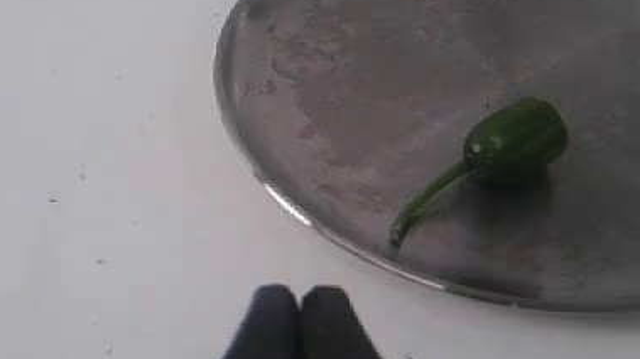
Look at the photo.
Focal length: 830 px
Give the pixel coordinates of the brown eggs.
not visible
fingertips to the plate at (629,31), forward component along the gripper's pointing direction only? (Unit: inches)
10.9
